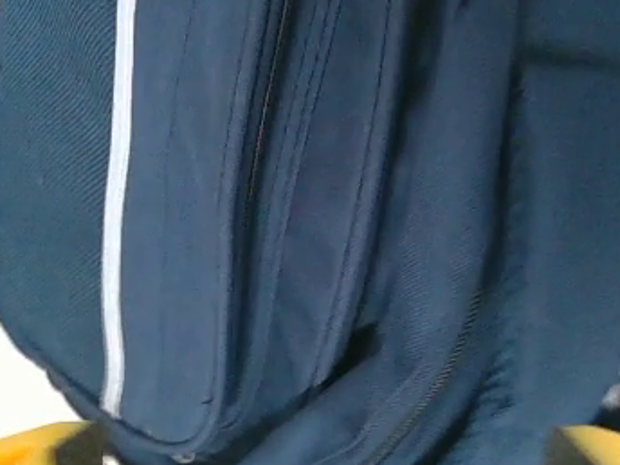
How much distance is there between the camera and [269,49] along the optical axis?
0.180 metres

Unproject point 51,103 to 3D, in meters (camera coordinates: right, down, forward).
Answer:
(-0.099, -0.049, 0.270)

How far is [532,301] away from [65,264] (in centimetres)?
19.0

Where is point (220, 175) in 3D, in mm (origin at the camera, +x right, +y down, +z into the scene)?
(-26, -16, 204)

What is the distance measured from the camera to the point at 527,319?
6.54 inches

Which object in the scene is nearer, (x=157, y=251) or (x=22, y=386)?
(x=157, y=251)

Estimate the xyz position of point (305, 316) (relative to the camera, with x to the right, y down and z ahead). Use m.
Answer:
(-0.001, 0.025, 0.212)

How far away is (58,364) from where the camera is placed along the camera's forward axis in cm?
30.7

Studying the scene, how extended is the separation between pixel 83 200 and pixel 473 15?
16.4 cm

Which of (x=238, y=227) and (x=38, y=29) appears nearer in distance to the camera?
(x=238, y=227)

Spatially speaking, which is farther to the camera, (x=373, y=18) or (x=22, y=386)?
(x=22, y=386)

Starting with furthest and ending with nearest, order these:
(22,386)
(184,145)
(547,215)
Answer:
(22,386), (184,145), (547,215)

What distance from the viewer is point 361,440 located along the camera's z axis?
0.644ft

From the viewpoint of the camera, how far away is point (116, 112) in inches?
9.33

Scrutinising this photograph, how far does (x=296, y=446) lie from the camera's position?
21.8 centimetres

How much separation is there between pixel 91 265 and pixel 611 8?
0.652ft

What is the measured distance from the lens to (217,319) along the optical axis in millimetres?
222

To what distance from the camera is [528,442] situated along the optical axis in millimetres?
174

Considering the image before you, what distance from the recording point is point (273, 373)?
226 mm

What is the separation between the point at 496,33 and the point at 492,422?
0.094m

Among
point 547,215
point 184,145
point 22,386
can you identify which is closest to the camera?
point 547,215

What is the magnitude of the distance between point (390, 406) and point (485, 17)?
0.101 m

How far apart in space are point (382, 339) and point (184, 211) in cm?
7.4
